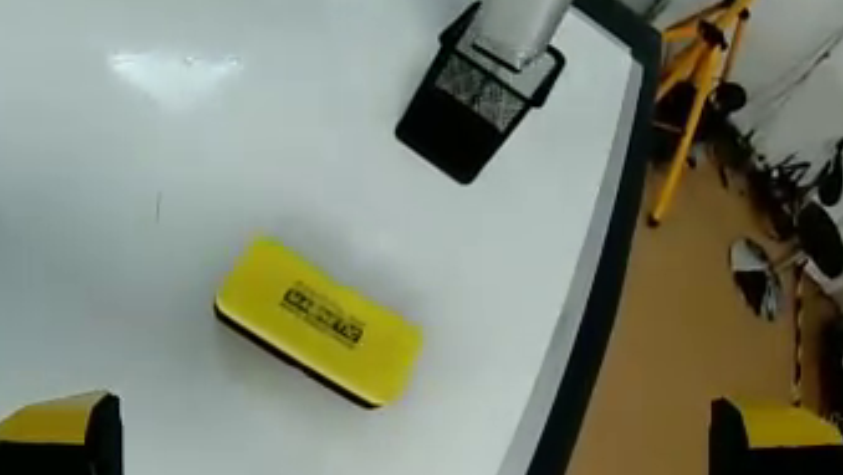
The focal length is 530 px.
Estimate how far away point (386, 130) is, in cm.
39.6
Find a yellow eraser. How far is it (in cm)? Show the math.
Location: (356, 346)
Edges: (232, 272), (409, 378)
Span in the image = √((409 - 232)² + (378 - 272)²) = 206 px
Actual span ≈ 10.9 cm
Distance from the camera = focal length · actual span / span in the image = 530 · 10.9 / 206 = 28.0 cm
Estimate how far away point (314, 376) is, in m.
0.271
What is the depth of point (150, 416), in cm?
22.4
